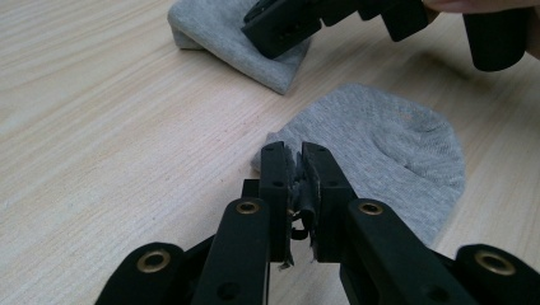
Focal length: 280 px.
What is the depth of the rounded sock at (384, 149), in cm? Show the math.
Physical span ≈ 8.8 cm
Opposite edges: (311, 105), (460, 195)
Apparent span = √((460 - 311)² + (195 - 105)²) = 174 px
Depth = focal length · physical span / apparent span = 280 · 8.8 / 174 = 14.2 cm
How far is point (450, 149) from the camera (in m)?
0.142
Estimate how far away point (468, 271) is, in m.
0.053
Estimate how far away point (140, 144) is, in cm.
13.9
